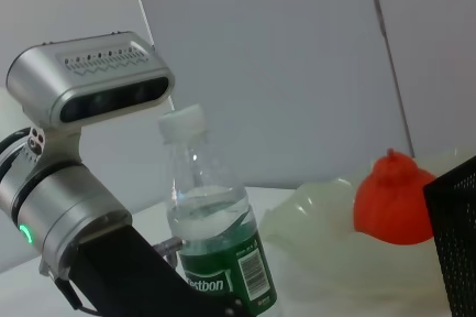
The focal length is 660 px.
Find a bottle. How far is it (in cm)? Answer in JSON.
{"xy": [209, 211], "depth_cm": 45.3}
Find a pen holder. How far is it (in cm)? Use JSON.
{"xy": [467, 211], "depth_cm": 34.5}
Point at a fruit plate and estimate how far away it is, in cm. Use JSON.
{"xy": [311, 226], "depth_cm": 59.1}
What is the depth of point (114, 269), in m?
0.376
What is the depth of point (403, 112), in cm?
69.5
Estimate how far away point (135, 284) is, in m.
0.368
